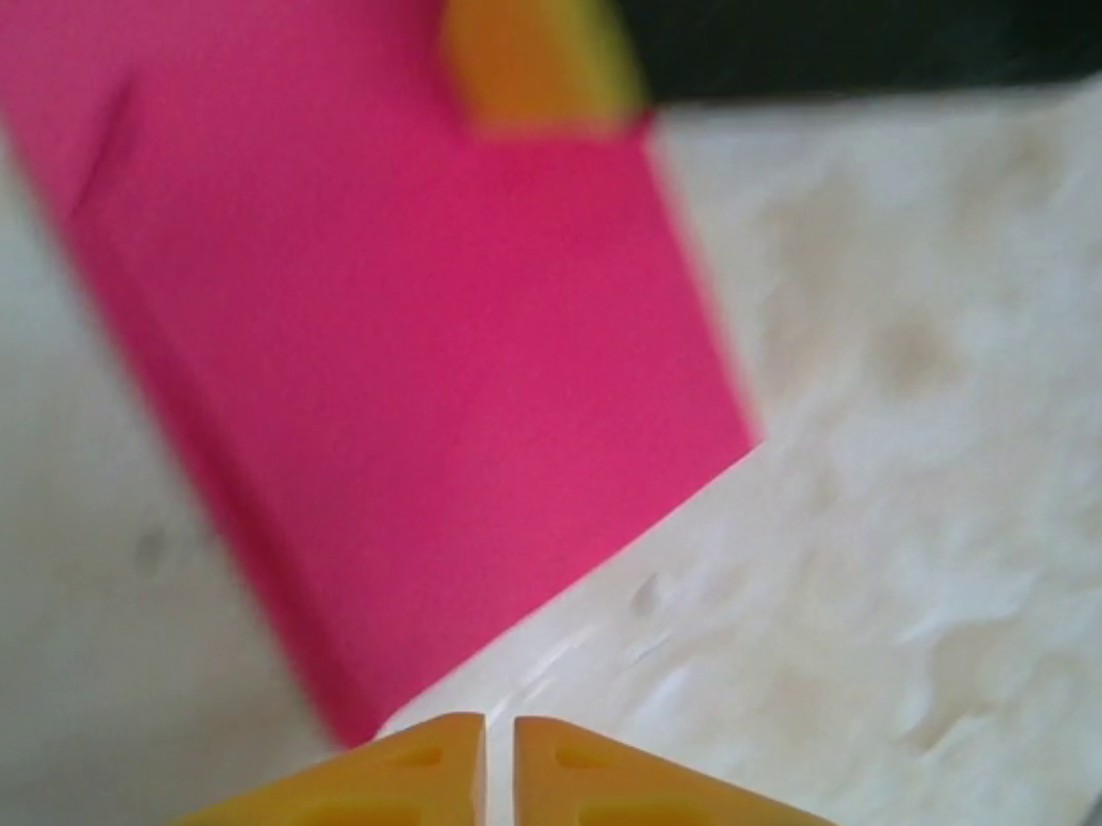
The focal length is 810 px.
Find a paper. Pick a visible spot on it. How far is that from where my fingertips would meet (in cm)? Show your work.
Where the fingertips would meet: at (501, 752), depth ≈ 9.4 cm
Paper: at (407, 372), depth ≈ 11.7 cm
Ahead = object depth - fingertip depth = 11.7 - 9.4 = 2.3 cm
Right of the fingertips ≈ -1.4 cm
Down from the fingertips ≈ -4.7 cm
Distance = sqrt(ahead^2 + right^2 + down^2) = sqrt(2.3^2 + (-1.4)^2 + (-4.7)^2) = 5.4 cm
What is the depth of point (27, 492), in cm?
9.4
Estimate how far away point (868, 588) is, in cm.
17.2
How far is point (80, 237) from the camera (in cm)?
9.5
